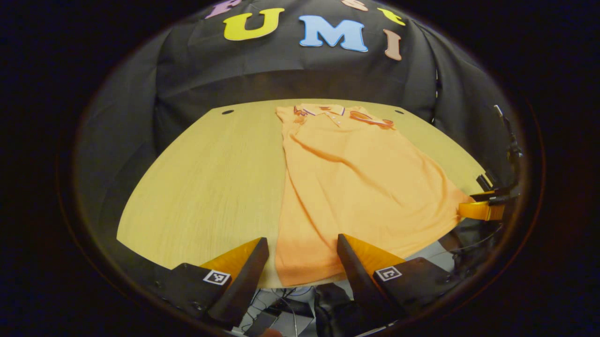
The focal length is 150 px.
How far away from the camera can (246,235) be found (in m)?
0.16

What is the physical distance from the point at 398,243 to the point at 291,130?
34.6cm

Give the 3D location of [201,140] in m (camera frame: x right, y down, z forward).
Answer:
(-0.286, -0.106, 0.359)

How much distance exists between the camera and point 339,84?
25.03 inches

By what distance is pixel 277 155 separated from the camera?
0.949 feet

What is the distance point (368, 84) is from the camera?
62.7 cm

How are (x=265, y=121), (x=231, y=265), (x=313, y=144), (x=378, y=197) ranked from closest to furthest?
(x=231, y=265)
(x=378, y=197)
(x=313, y=144)
(x=265, y=121)

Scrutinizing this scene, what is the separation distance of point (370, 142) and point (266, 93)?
0.62 metres

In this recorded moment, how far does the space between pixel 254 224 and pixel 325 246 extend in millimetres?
91

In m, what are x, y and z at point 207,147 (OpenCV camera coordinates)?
(-0.233, -0.071, 0.323)

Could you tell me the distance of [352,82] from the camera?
622mm

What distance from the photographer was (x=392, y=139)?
34.2cm

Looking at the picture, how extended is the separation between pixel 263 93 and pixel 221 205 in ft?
2.31

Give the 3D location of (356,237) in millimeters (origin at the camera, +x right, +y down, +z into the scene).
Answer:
(67, 88, 153)

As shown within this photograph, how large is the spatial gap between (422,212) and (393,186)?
7.3 cm

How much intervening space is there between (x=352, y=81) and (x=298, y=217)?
2.635 feet

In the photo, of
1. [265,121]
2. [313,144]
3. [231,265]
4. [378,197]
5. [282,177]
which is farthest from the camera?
[265,121]

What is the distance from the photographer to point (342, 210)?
7.23 inches

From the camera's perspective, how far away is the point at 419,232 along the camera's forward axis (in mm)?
141

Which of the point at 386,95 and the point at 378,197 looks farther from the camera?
the point at 386,95

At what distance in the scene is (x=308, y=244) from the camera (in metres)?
0.15

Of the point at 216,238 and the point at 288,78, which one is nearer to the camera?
the point at 216,238
